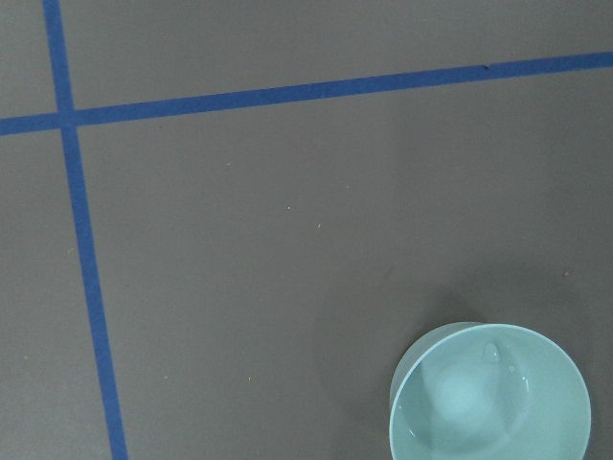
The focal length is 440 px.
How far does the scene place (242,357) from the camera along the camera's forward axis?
0.973ft

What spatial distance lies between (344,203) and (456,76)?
11.1 cm

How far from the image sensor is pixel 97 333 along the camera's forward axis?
0.289 m

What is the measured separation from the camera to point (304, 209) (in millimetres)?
291

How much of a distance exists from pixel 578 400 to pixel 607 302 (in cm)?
7.6

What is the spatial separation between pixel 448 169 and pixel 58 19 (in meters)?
0.264

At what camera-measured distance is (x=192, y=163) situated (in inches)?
11.20

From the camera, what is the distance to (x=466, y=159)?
11.64 inches

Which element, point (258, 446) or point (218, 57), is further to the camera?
point (258, 446)

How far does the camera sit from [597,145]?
0.302 meters

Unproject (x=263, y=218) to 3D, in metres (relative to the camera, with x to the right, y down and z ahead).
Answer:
(-0.028, -0.009, 0.290)

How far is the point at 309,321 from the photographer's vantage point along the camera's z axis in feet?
0.976

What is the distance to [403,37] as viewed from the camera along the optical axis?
287 millimetres

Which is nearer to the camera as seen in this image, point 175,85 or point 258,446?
point 175,85

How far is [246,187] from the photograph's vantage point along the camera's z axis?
11.33 inches

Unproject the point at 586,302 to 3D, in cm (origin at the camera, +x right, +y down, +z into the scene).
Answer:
(19.5, 4.9, 30.9)

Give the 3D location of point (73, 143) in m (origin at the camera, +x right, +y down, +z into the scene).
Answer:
(-0.147, -0.056, 0.279)

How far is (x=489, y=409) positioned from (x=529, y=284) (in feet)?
0.293

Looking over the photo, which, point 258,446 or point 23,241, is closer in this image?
point 23,241

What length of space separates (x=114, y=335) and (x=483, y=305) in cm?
24.7

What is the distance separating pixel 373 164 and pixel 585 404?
20.1cm
